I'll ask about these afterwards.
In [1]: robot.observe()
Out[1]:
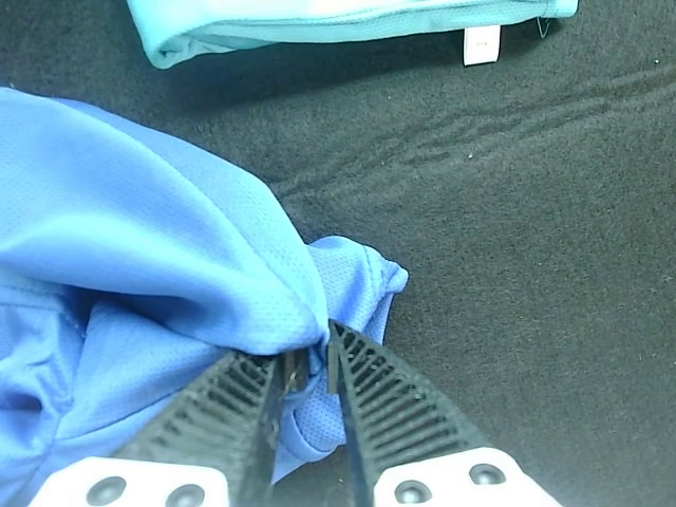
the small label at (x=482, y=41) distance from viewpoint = 7.5 inches
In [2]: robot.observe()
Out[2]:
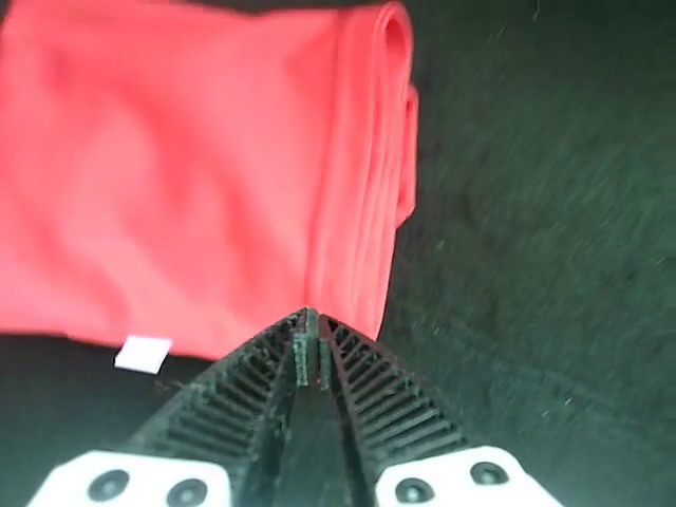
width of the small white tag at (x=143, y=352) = 0.8 inches
